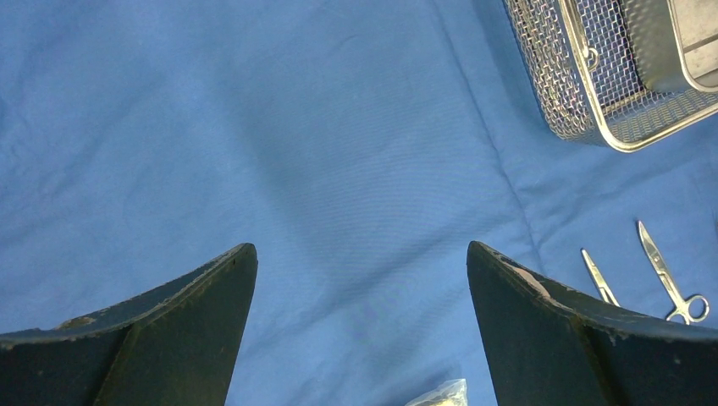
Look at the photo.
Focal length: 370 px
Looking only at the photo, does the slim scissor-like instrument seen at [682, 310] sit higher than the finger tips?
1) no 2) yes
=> 1
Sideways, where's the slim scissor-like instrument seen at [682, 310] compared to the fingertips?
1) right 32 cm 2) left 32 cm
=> 1
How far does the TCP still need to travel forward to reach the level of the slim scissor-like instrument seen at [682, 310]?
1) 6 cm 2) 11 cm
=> 1
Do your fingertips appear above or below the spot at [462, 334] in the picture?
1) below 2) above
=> 2
